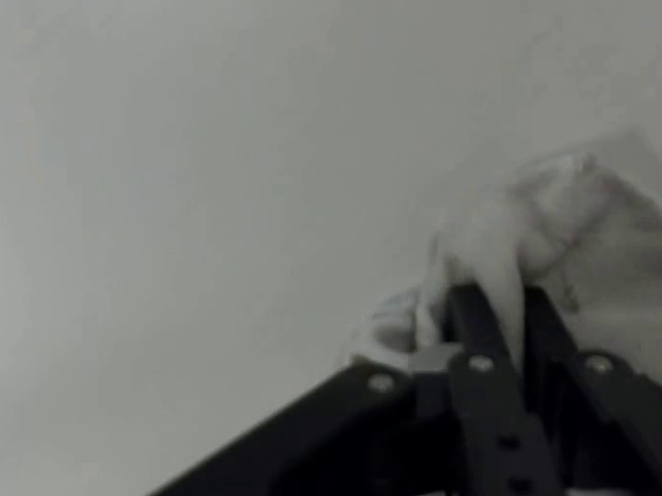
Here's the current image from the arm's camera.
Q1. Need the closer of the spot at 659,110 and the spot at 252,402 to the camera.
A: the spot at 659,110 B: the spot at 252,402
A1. A

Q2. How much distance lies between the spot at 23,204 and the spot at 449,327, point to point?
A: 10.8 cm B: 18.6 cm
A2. A

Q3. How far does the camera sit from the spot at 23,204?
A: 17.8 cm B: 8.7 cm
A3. A

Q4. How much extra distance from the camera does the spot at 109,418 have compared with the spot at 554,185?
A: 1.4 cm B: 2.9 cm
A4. B

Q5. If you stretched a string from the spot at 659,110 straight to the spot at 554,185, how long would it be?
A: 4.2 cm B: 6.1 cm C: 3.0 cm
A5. C

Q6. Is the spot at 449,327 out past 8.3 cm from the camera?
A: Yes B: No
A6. A

